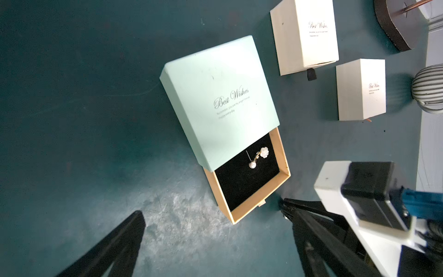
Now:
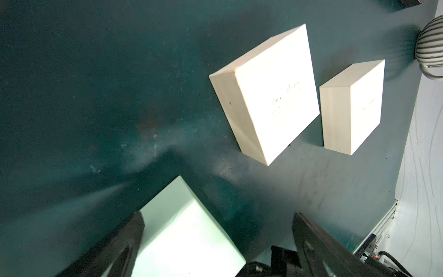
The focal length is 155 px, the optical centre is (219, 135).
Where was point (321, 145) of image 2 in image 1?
[336, 119]
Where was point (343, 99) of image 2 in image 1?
[355, 71]
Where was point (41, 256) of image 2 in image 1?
[159, 50]
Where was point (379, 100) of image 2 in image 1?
[383, 90]
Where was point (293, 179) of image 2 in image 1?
[313, 130]
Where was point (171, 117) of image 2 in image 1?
[247, 20]
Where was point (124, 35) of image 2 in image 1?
out of view
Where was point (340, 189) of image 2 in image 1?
hidden
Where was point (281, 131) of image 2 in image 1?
[315, 49]
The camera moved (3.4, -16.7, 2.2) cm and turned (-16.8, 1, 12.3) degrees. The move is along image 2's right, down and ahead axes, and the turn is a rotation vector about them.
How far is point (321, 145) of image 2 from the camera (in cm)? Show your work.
Same point in image 1: (336, 119)
Lens distortion: small
Without the rotation = (336, 119) rotated by (16.8, -1, -12.3) degrees = (332, 43)
Disparity in y = 43 - 145 = -102 px
Pixels from centre = 43 - 135 = -92 px
Depth = (focal length * move down - pixels from centre * move ahead) / disparity = (155 * (-16.7) - (-92) * 2.2) / (-102) = (-2588.5 - (-202.4)) / (-102) = -2386.1 / (-102) = 23.4 cm
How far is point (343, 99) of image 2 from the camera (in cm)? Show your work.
Same point in image 1: (355, 71)
Lens distortion: small
Without the rotation = (355, 71) rotated by (16.8, -1, -12.3) degrees = (355, -26)
Disparity in y = -26 - 99 = -125 px
Pixels from centre = -26 - 135 = -161 px
Depth = (focal length * move down - pixels from centre * move ahead) / disparity = (155 * (-16.7) - (-161) * 2.2) / (-125) = (-2588.5 - (-354.2)) / (-125) = -2234.3 / (-125) = 17.9 cm
